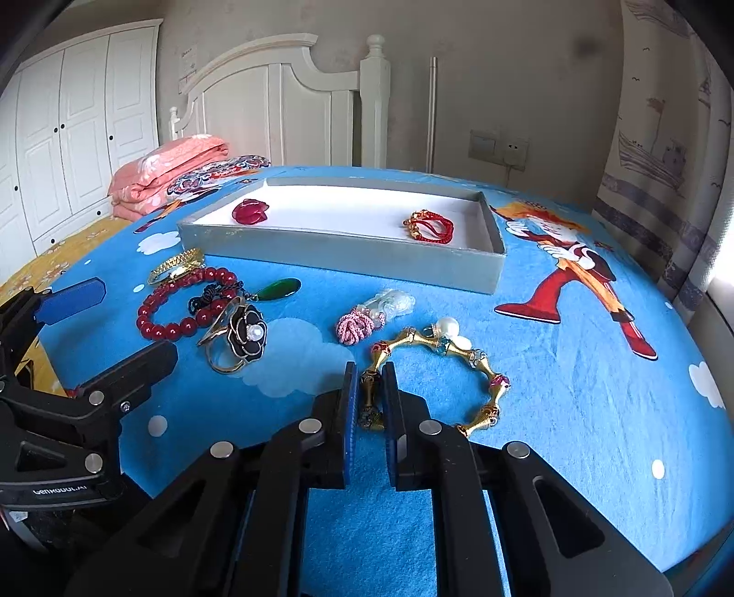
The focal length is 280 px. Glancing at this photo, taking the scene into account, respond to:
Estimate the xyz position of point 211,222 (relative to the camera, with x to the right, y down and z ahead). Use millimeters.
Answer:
(-178, -92, 275)

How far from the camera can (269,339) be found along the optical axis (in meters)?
0.15

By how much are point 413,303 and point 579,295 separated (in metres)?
0.16

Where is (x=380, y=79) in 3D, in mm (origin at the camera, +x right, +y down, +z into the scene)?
(35, -678, 659)

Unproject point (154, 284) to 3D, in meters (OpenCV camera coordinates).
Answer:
(-0.191, -0.017, 0.198)

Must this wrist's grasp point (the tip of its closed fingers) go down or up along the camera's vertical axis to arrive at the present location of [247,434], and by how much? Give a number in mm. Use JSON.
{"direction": "down", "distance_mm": 21}

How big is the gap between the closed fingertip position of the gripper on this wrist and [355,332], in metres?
0.03

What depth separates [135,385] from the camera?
8.4 centimetres

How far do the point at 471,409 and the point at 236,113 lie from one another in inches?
56.39

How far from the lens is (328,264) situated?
8.29 inches

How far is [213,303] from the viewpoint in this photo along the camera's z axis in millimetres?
165

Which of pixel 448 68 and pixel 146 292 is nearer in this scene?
pixel 146 292

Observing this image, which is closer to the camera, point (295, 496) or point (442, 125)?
point (295, 496)

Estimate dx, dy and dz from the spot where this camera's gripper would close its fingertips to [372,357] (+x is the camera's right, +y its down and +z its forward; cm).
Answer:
(0.1, -0.9, 1.6)

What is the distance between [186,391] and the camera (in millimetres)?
122

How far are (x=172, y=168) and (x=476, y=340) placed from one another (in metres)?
1.31

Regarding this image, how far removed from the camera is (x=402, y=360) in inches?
5.68

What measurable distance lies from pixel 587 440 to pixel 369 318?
0.14 m

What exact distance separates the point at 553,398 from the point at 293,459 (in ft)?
0.42

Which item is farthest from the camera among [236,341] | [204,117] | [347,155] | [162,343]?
[204,117]

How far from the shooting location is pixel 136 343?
145mm

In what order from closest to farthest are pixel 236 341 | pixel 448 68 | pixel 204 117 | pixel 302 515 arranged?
pixel 302 515 < pixel 236 341 < pixel 448 68 < pixel 204 117

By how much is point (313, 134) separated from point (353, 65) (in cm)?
30.0

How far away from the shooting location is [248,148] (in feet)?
3.49

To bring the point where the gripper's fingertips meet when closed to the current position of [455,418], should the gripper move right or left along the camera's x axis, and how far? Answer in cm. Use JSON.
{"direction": "right", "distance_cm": 3.8}

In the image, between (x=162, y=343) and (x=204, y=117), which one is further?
(x=204, y=117)

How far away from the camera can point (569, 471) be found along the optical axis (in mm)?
86
